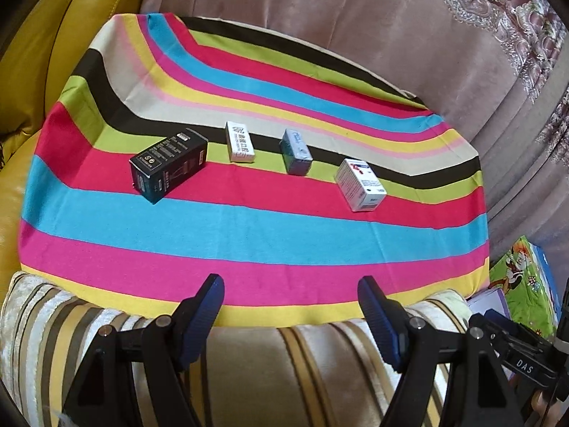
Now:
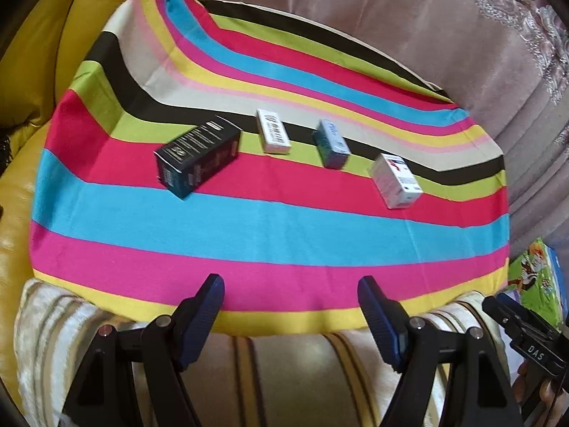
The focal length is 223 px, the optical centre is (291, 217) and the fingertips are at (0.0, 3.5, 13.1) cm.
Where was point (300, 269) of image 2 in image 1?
[259, 267]
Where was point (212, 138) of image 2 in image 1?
[180, 148]
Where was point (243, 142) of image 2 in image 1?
[211, 152]
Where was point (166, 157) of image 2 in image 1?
[139, 165]
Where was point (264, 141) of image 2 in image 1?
[230, 151]
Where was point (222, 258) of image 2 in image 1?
[186, 255]
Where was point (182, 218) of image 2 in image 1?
[153, 220]
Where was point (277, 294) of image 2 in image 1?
[236, 289]
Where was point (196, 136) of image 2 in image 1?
[166, 146]
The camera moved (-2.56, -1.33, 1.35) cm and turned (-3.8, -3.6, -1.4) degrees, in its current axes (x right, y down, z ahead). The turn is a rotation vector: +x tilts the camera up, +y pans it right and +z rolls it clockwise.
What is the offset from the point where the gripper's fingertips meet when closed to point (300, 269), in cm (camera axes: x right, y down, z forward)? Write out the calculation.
Same point in image 1: (259, 267)
Lens distortion: small
Without the rotation = (259, 267) rotated by (3.8, 3.6, 1.4) degrees = (272, 251)
Disparity in x = 272 - 300 = -28 px
Pixels from centre = 272 - 291 = -19 px
Depth = (focal length · move right - pixels from centre · move ahead) / disparity = (223 · (-2.56) - (-19) · 1.35) / (-28) = (-570.88 - (-25.65)) / (-28) = -545.23 / (-28) = 19.5 cm
Right of the camera = (x - centre x) · depth / focal length = (300 - 291) · 19.5 / 223 = 0.8 cm
Down from the camera = (y - centre y) · depth / focal length = (269 - 217) · 19.5 / 223 = 4.5 cm
From the fingertips = (right, down, depth) - fingertips = (0.8, 4.5, 19.5) - (0.0, 3.5, 13.1) = (0.8, 1.0, 6.4) cm
Is that point where the fingertips would close? no
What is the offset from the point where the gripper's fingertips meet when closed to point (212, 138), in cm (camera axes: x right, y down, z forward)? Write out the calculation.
Same point in image 1: (180, 148)
Lens distortion: too large to triangulate
Depth ≈ 18.8 cm
Right of the camera ≈ -7.3 cm
Down from the camera ≈ -7.3 cm
From the fingertips = (right, down, depth) - fingertips = (-7.3, -7.3, 18.8) - (0.0, 3.5, 13.1) = (-7.3, -10.8, 5.7) cm
Is that point where the fingertips would close? no
